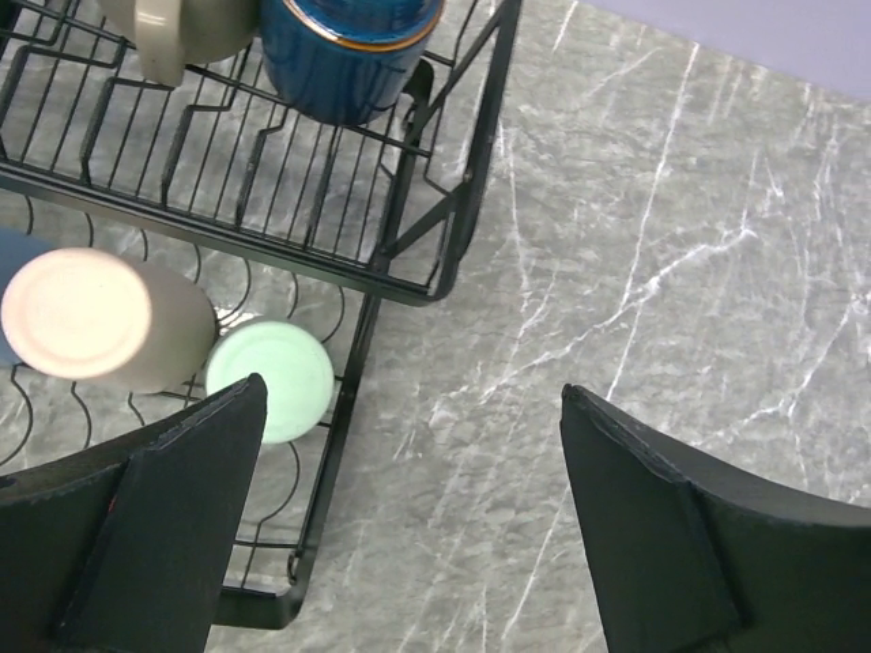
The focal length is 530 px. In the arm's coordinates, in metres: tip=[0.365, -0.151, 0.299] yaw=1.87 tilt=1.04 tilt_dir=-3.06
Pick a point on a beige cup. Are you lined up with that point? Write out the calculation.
Beige cup: pixel (95, 316)
Where the gripper would land if lowered straight down: (337, 393)
Offset right in the image ≈ -0.110 m
Offset up in the image ≈ 0.033 m
Image right, in the arm's axes = (cos(yaw), sin(yaw)) = (cos(1.87), sin(1.87)) = (-0.295, 0.956)
Image up, in the arm's axes = (-sin(yaw), cos(yaw)) = (-0.956, -0.295)
Move = offset right * image right + offset up * image up = -0.110 * (-0.295, 0.956) + 0.033 * (-0.956, -0.295) = (0.001, -0.115) m
Goal = tip + move = (0.365, -0.151) + (0.001, -0.115) = (0.366, -0.266) m
Length of the move = sqrt(0.001^2 + (-0.115)^2) = 0.115 m
Lined up (within 0.02 m)? 0.115 >= 0.02, so no
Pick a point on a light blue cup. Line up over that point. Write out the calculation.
Light blue cup: pixel (22, 244)
Where the gripper would land if lowered straight down: (337, 393)
Offset right in the image ≈ -0.188 m
Offset up in the image ≈ 0.095 m
Image right, in the arm's axes = (cos(yaw), sin(yaw)) = (cos(1.87), sin(1.87)) = (-0.295, 0.956)
Image up, in the arm's axes = (-sin(yaw), cos(yaw)) = (-0.956, -0.295)
Move = offset right * image right + offset up * image up = -0.188 * (-0.295, 0.956) + 0.095 * (-0.956, -0.295) = (-0.035, -0.208) m
Goal = tip + move = (0.365, -0.151) + (-0.035, -0.208) = (0.330, -0.359) m
Length of the move = sqrt((-0.035)^2 + (-0.208)^2) = 0.211 m
Lined up before moving (within 0.02 m)? 0.211 >= 0.02, so no
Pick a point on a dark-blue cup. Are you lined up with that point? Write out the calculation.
Dark-blue cup: pixel (340, 71)
Where the gripper would land if lowered straight down: (337, 393)
Offset right in the image ≈ -0.018 m
Offset up in the image ≈ 0.114 m
Image right, in the arm's axes = (cos(yaw), sin(yaw)) = (cos(1.87), sin(1.87)) = (-0.295, 0.956)
Image up, in the arm's axes = (-sin(yaw), cos(yaw)) = (-0.956, -0.295)
Move = offset right * image right + offset up * image up = -0.018 * (-0.295, 0.956) + 0.114 * (-0.956, -0.295) = (-0.104, -0.051) m
Goal = tip + move = (0.365, -0.151) + (-0.104, -0.051) = (0.261, -0.202) m
Length of the move = sqrt((-0.104)^2 + (-0.051)^2) = 0.116 m
Lined up (within 0.02 m)? 0.116 >= 0.02, so no
